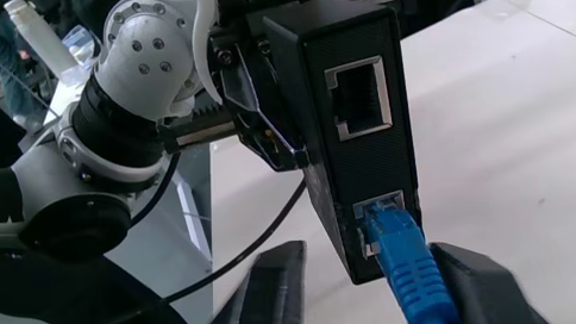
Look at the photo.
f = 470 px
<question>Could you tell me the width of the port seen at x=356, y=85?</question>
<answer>1.2 cm</answer>
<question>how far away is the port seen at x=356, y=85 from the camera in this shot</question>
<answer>10.0 cm</answer>
